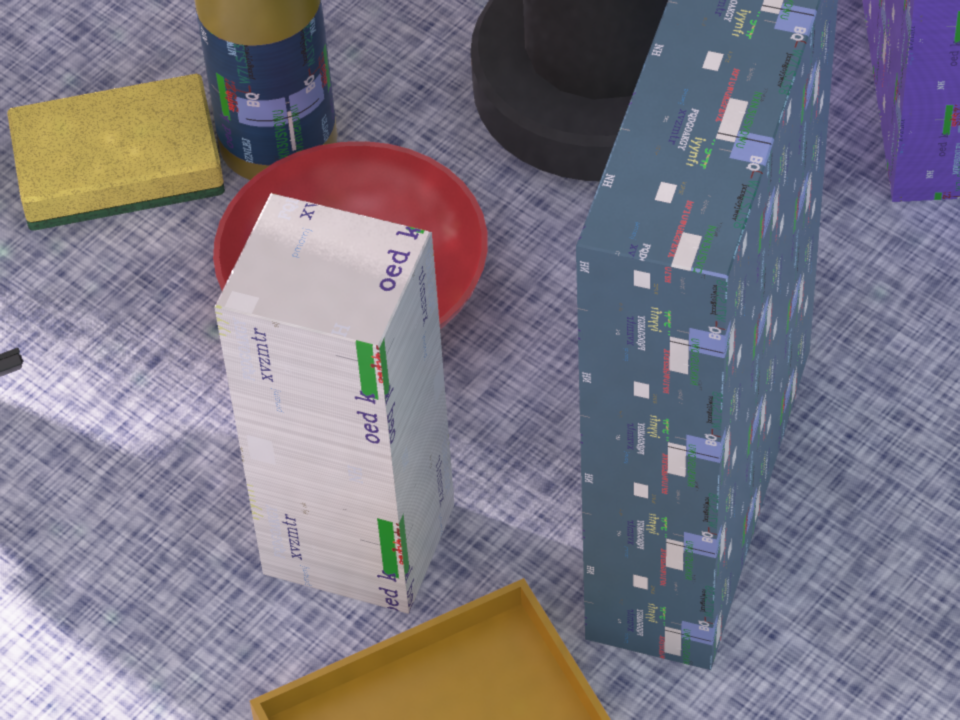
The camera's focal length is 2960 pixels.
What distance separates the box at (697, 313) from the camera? 1.14m.
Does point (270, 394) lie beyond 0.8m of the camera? Yep.
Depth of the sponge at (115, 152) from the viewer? 1.52m.
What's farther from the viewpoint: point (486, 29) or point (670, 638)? Point (486, 29).
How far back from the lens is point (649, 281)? 1.13m.
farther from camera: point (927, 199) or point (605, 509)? Point (927, 199).
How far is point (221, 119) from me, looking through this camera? 1.51m.
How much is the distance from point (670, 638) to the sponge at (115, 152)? 0.40m.
